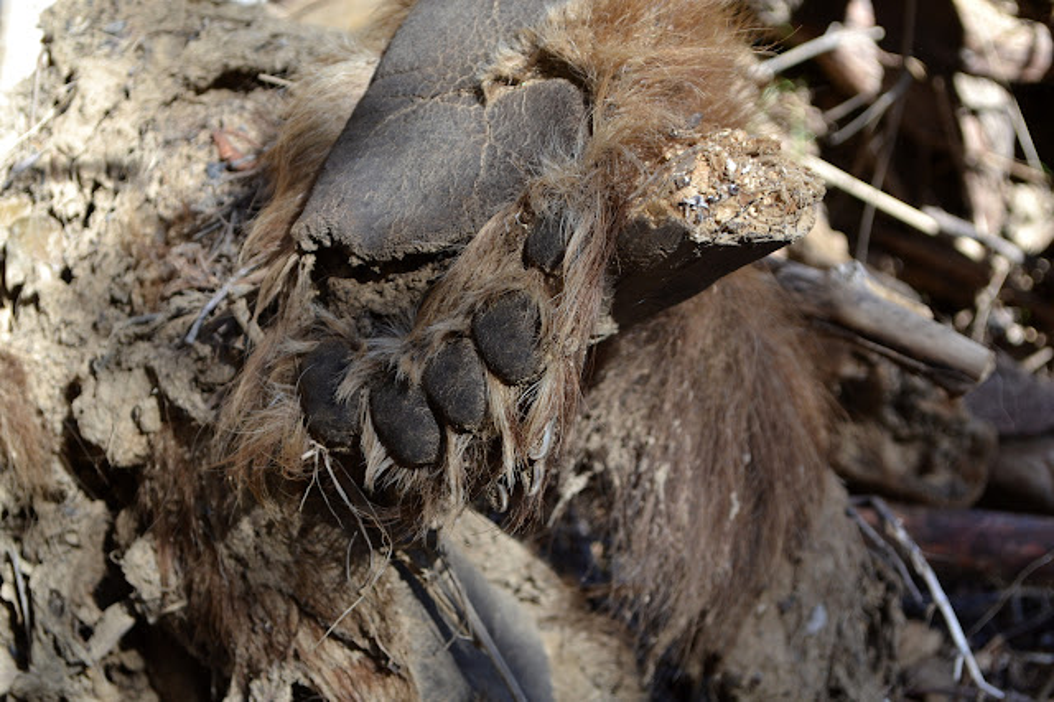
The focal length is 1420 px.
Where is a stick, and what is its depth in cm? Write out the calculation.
Location: (906, 211)
Endpoints: (799, 162), (1023, 259)
Size in pixels = sqrt((1023 - 799)**2 + (259 - 162)**2) = 244 px
Real size ~ 11.0 cm
Depth = focal length * real size / size in pixels = 1420 * 11.0 / 244 = 64.0 cm
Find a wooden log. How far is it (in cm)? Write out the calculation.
Location: (888, 323)
Endpoints: (779, 264), (987, 376)
Size in pixels = sqrt((987 - 779)**2 + (376 - 264)**2) = 236 px
Real size ~ 8.2 cm
Depth = focal length * real size / size in pixels = 1420 * 8.2 / 236 = 49.3 cm
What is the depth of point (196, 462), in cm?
40.2
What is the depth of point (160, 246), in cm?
42.3
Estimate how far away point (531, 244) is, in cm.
34.1
